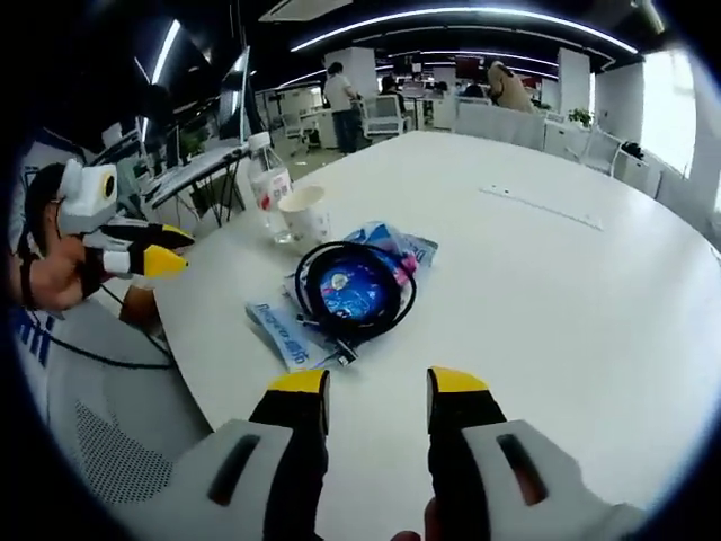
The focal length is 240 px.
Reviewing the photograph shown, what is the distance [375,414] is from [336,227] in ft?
0.962

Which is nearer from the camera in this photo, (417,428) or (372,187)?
(417,428)

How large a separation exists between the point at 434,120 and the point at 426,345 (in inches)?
235.80

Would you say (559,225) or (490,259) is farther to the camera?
(559,225)

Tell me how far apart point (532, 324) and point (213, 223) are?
1.005 metres

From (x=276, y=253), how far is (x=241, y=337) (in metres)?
0.155

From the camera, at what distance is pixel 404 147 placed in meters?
0.767

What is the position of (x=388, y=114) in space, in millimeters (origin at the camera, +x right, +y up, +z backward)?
(196, 1855, -2537)

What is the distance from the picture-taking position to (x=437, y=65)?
4.076 metres

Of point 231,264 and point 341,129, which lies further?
point 341,129

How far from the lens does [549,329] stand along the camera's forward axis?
0.195m

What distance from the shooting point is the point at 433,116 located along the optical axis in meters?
4.810

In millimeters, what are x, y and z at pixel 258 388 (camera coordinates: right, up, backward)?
(-109, -119, -187)

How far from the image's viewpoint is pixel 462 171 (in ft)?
1.773

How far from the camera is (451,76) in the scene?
13.620 feet

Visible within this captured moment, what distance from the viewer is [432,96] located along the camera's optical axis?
4.444 meters

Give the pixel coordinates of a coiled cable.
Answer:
[354, 290]

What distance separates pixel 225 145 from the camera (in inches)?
20.51
